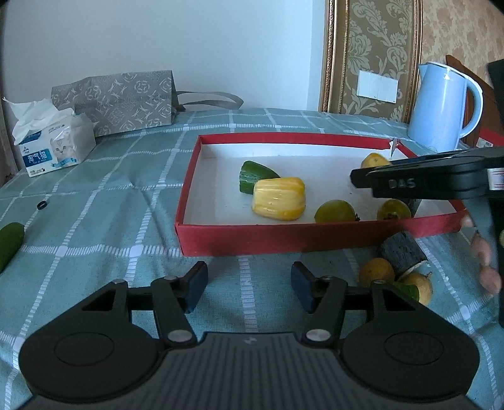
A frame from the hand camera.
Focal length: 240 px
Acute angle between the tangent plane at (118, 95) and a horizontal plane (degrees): 87
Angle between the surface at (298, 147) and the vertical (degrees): 21
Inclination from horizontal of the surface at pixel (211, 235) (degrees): 88
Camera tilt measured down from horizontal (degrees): 36
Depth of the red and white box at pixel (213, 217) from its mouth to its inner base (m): 0.03
